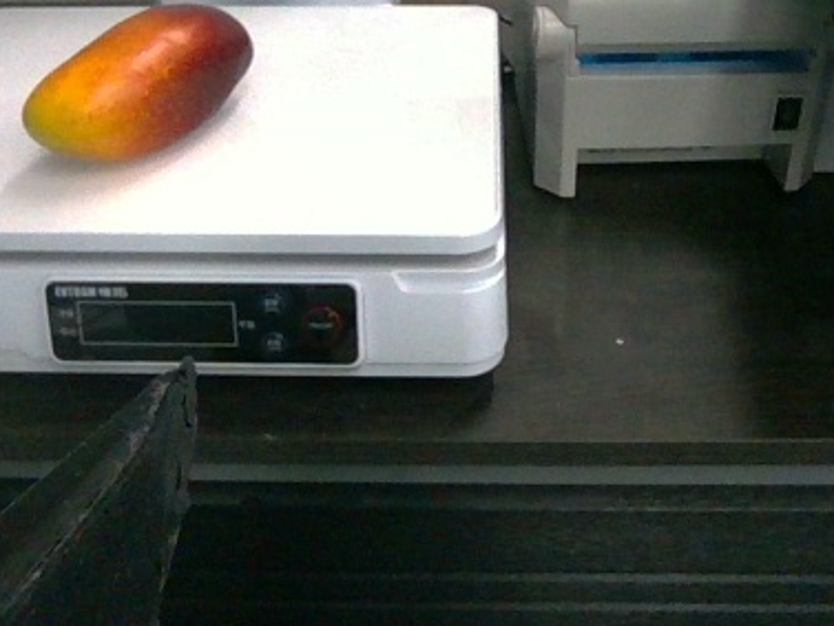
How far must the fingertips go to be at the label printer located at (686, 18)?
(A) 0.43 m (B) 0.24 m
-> (A) 0.43 m
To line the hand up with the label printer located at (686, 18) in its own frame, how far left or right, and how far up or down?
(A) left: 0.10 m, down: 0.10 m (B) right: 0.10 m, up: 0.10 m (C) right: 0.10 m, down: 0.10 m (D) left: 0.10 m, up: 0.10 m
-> (C) right: 0.10 m, down: 0.10 m
